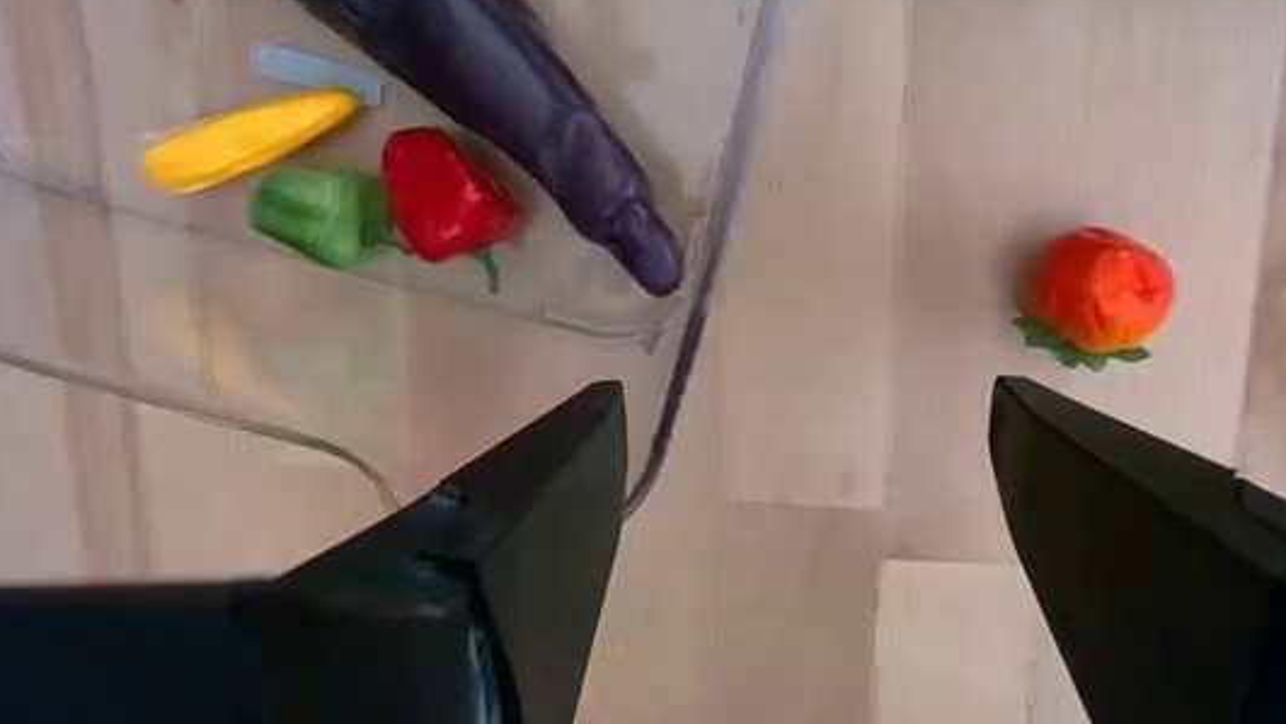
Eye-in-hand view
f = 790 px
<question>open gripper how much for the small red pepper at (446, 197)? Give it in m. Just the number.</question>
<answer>0.027</answer>
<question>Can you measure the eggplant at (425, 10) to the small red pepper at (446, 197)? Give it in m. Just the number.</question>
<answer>0.048</answer>
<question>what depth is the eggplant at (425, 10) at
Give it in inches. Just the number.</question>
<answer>7.2</answer>
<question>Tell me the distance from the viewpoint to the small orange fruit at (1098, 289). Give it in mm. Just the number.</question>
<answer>186</answer>
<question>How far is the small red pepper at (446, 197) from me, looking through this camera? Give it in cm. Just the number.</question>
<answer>20.8</answer>
